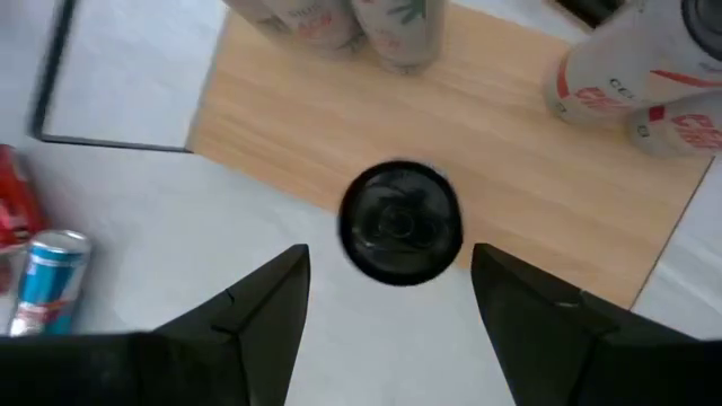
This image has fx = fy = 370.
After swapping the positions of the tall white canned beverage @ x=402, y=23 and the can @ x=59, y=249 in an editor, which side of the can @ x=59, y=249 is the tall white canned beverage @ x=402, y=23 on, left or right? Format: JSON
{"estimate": "left"}

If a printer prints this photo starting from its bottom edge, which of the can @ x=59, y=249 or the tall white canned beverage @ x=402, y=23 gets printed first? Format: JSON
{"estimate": "the can"}

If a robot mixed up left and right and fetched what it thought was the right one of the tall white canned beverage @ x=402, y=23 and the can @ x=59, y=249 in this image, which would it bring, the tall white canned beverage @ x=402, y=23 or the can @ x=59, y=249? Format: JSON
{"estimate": "the can"}

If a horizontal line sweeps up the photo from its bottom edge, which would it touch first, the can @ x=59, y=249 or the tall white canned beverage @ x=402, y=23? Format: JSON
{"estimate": "the can"}

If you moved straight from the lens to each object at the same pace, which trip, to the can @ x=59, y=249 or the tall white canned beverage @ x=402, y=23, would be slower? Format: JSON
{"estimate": "the can"}

